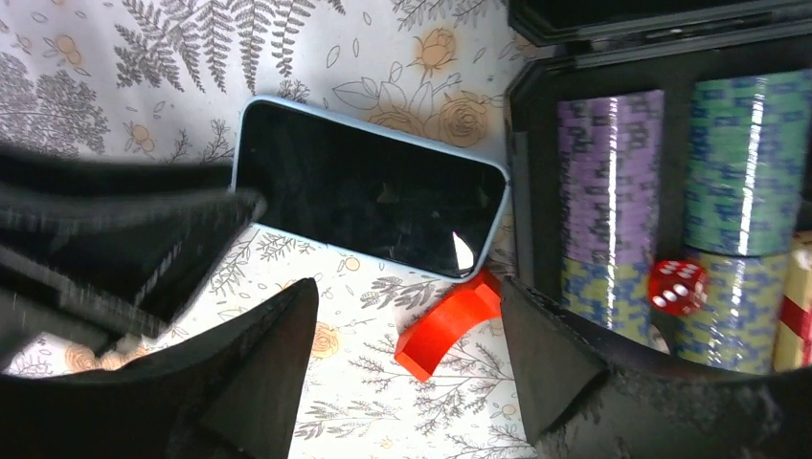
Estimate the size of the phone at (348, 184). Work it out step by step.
Actual size ≈ 15.2 cm
Edge pixels: (235, 152), (497, 227)
Apparent size = √((497 - 235)² + (227 - 152)²) = 273 px
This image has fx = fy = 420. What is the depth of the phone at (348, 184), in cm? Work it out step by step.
Distance = focal length × actual size / apparent size = 420 × 15.2 / 273 = 23.4 cm
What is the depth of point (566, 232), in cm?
18.2
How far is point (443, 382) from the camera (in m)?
0.284
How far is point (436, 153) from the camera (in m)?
0.219
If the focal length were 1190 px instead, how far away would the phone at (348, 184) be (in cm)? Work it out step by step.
Distance = focal length × actual size / apparent size = 1190 × 15.2 / 273 = 66.3 cm
